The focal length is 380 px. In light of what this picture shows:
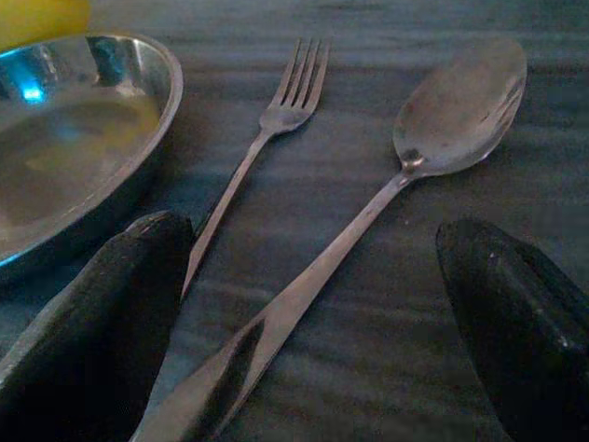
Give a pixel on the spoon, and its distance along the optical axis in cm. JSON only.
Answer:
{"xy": [433, 128], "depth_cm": 14.3}

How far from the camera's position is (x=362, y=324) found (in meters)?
0.10

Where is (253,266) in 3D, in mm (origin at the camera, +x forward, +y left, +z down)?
(121, 13, 14)

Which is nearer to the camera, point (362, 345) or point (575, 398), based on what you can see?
point (575, 398)

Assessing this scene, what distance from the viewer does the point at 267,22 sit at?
22.5cm

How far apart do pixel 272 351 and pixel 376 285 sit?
3.5cm

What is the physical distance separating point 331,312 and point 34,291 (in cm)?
10.3

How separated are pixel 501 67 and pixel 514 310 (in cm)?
13.3

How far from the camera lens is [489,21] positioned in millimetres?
186

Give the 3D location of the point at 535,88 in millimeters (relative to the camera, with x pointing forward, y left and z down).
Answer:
(149, -96, -53)

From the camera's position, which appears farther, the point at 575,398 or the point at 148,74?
the point at 148,74

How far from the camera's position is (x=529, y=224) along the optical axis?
4.52 inches

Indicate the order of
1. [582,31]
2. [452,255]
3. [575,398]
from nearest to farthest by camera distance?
[575,398] → [452,255] → [582,31]

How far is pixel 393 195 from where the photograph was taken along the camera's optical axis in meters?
0.13

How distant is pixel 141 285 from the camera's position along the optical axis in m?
0.07

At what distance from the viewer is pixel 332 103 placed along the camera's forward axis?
16.5cm

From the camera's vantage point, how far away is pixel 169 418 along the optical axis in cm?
9.7

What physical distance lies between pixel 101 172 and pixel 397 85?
0.13 m
